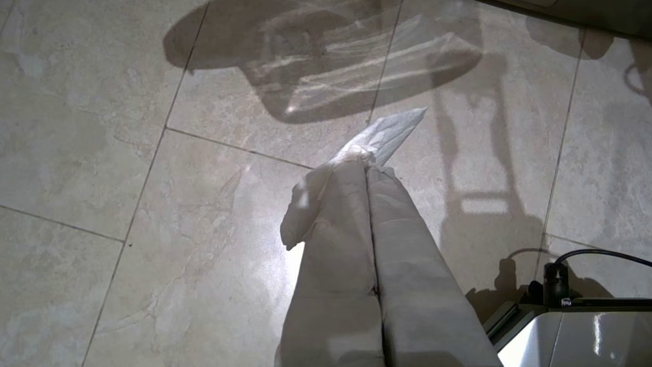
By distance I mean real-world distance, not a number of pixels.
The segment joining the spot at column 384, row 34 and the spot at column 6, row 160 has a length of 70.0 centimetres.
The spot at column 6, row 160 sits 71.7 centimetres from the camera.
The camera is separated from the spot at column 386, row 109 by 74.5 centimetres.
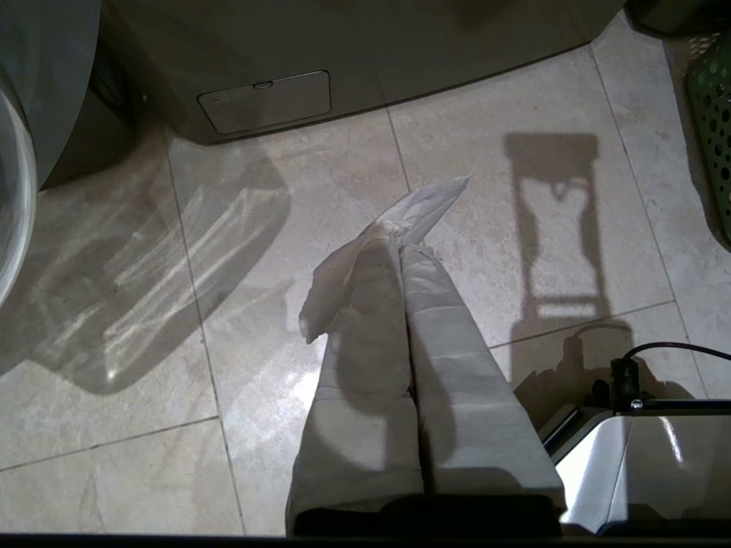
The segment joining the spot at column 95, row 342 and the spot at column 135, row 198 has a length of 21.8 centimetres.
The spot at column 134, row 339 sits 69.3 centimetres from the camera.
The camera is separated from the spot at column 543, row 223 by 74.5 centimetres.
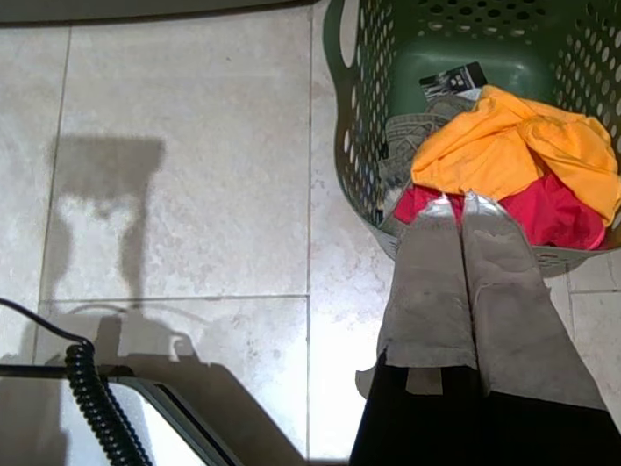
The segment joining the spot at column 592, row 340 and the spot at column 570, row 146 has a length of 29.6 centimetres.
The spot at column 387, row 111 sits 73.6 centimetres from the camera.
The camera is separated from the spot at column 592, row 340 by 67.8 centimetres.
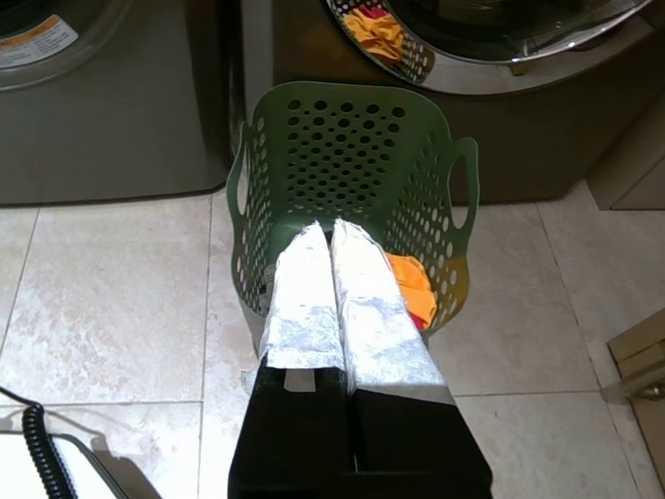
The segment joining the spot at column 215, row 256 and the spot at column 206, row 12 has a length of 42.4 centimetres.
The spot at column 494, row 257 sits 98.1 centimetres from the camera.
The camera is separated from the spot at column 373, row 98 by 74.6 centimetres.
